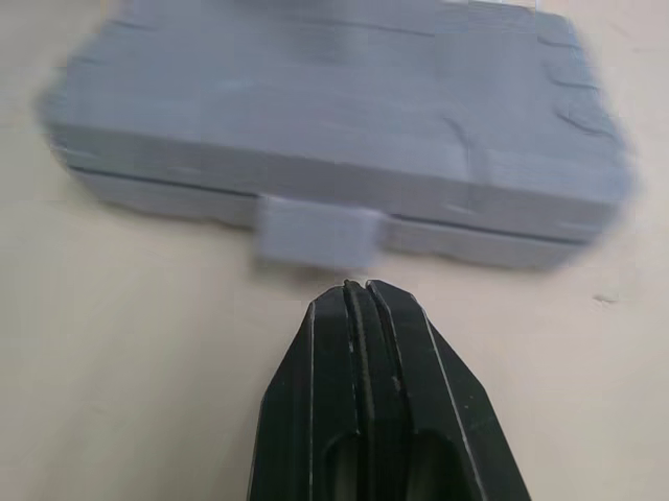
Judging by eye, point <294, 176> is 4in from the camera.
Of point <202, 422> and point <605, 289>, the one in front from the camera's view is point <202, 422>.
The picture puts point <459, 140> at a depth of 4in.
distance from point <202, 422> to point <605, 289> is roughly 5in
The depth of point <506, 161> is 4in.
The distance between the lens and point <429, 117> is 5in.
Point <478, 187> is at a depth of 4in.
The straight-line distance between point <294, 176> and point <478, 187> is 2in.
